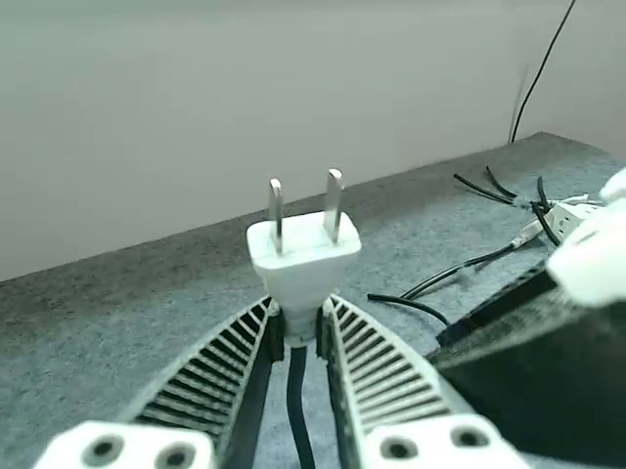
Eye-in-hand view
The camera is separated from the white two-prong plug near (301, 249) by 0.10 metres.
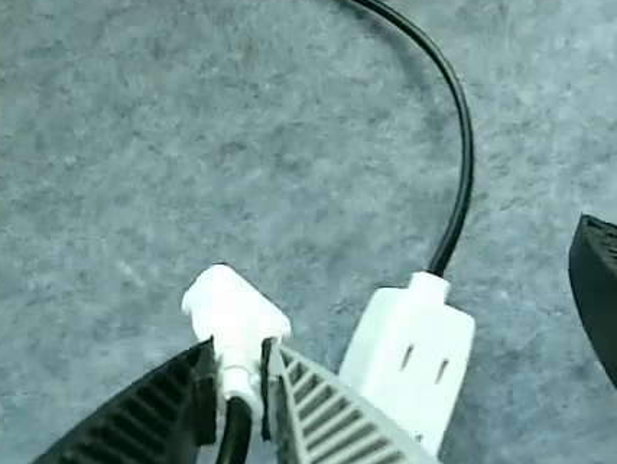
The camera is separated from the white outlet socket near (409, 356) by 0.18 metres.
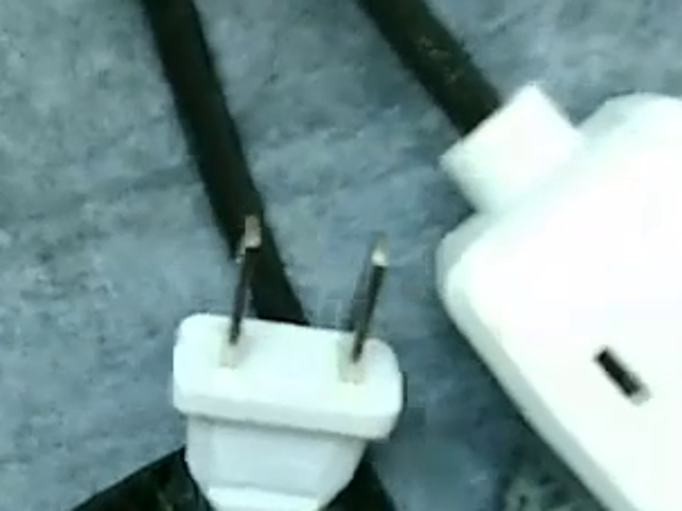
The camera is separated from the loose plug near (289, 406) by 0.11 metres.
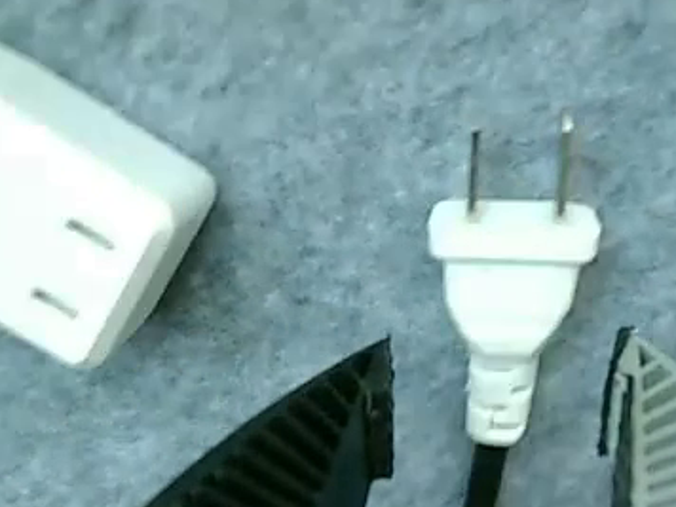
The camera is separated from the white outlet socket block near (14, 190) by 0.12 metres.
